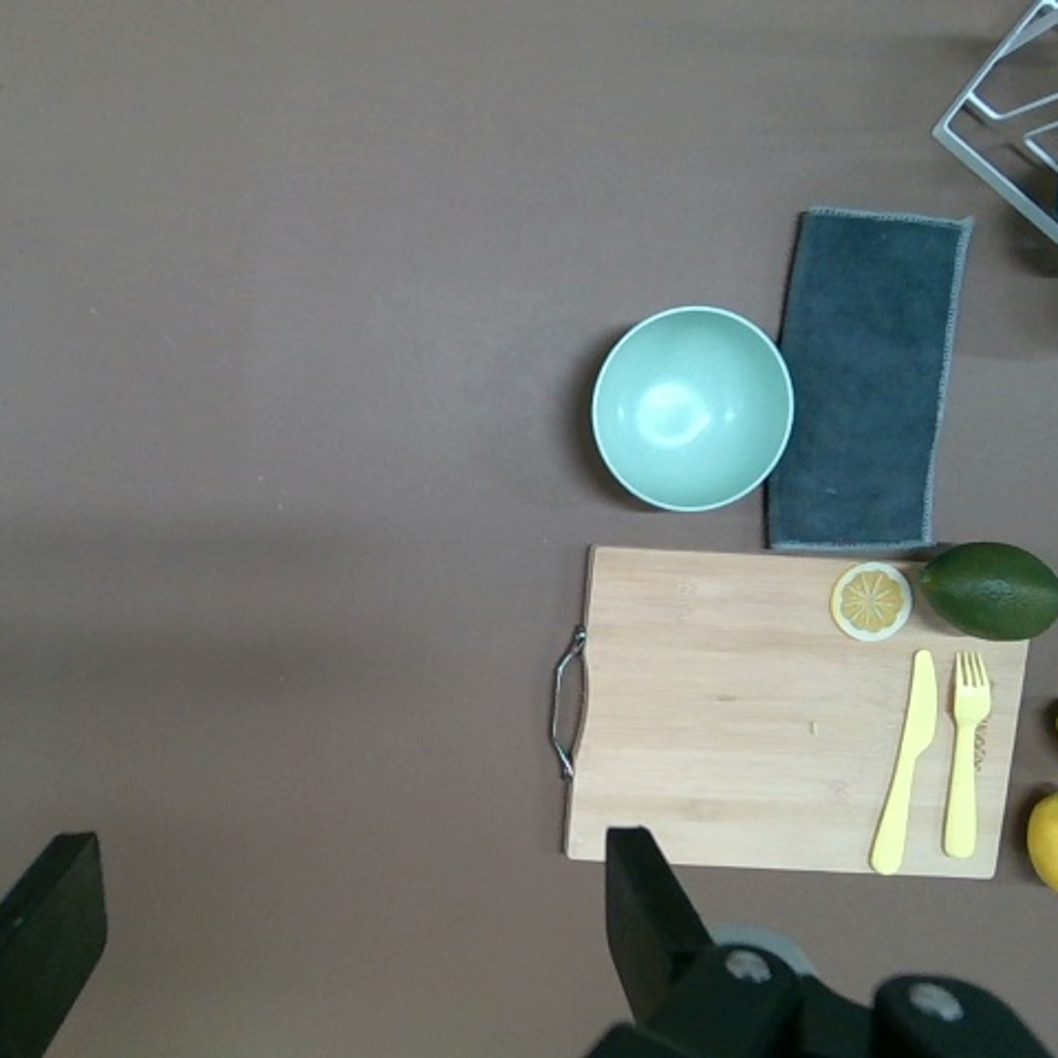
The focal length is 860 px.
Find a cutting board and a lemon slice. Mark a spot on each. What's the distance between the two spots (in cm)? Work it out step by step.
Cutting board: at (739, 726), depth ~ 62.3 cm
Lemon slice: at (871, 605), depth ~ 61.2 cm
Gap in the image plane ~ 12.8 cm
Depth gap = 62.3 - 61.2 = 1.1 cm
Total distance = sqrt(gap in the image plane**2 + depth gap**2) = sqrt(12.8**2 + 1.1**2) = 12.8 cm
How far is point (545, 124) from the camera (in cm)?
57.9
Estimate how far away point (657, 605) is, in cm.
61.2
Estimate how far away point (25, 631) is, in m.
0.618
